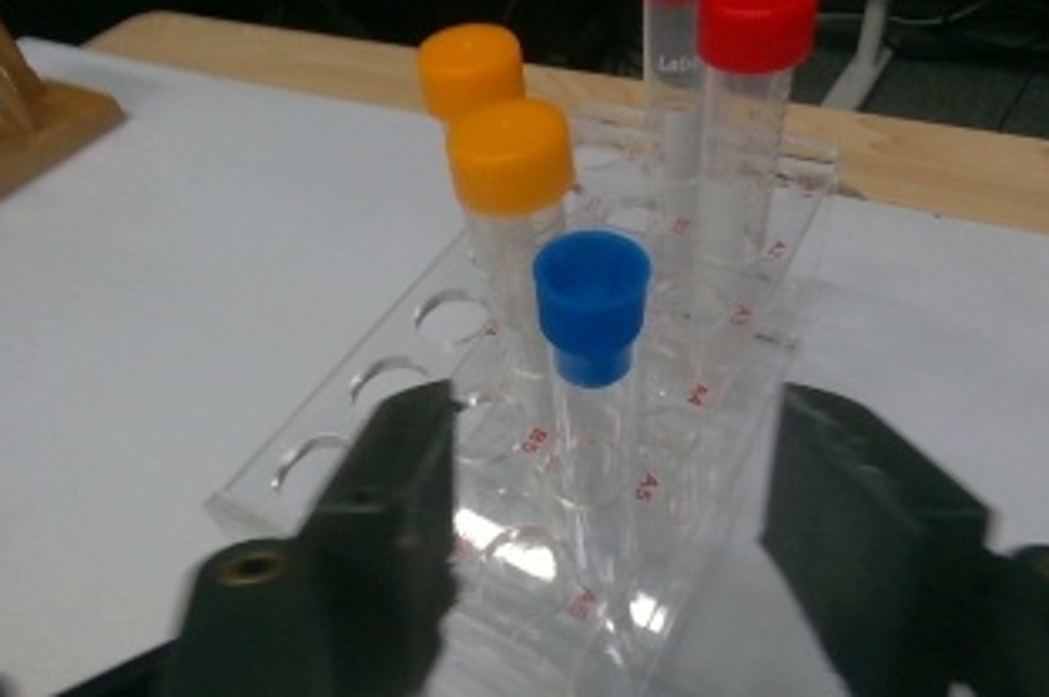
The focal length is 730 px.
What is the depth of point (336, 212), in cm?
32.5
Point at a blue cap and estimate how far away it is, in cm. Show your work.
Position in the image: (588, 266)
Opposite edges: (591, 232), (591, 387)
Size in the image = 387 − 232 = 155 px
Physical size ≈ 2.3 cm
Distance = focal length × physical size / size in the image = 730 × 2.3 / 155 = 10.8 cm
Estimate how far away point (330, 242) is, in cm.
31.3
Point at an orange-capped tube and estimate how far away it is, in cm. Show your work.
Position in the image: (470, 55)
Opposite edges: (423, 80), (521, 55)
Size in the image = √((521 − 423)² + (80 − 55)²) = 101 px
Physical size ≈ 1.9 cm
Distance = focal length × physical size / size in the image = 730 × 1.9 / 101 = 13.7 cm
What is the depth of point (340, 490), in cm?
7.5
